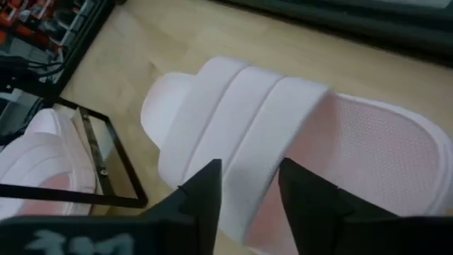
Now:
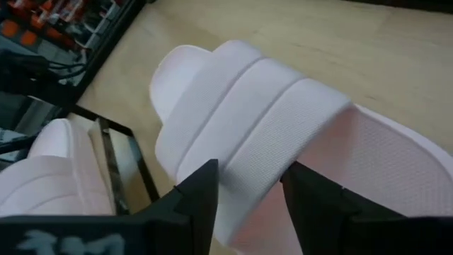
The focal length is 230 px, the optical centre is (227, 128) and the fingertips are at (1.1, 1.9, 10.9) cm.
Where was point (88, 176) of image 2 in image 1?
[74, 148]
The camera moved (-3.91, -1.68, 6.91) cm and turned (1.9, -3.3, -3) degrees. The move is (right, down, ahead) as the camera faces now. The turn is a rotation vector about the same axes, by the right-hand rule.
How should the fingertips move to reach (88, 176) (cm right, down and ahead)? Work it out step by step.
Match in image 1: (74, 148)
Lens distortion: small
Corrected for the turn = (74, 148) rotated by (-1.9, 3.3, 3) degrees = (91, 147)
Disparity in y = 147 − 176 = -29 px
Pixels from centre = 147 − 128 = 19 px
Depth = (focal length × move down − pixels from centre × move ahead) / disparity = (230 × (-1.68) − 19 × 6.91) / (-29) = (-386.4 − 131.29) / (-29) = -517.69 / (-29) = 17.9 cm
Right of the camera = (x − centre x) × depth / focal length = (88 − 227) × 17.9 / 230 = -10.8 cm
Down from the camera = (y − centre y) × depth / focal length = (176 − 128) × 17.9 / 230 = 3.7 cm
From the fingertips = (right, down, depth) − fingertips = (-10.8, 3.7, 17.9) − (1.1, 1.9, 10.9) = (-11.9, 1.8, 7.0) cm
Would the fingertips close on that exact spot? no
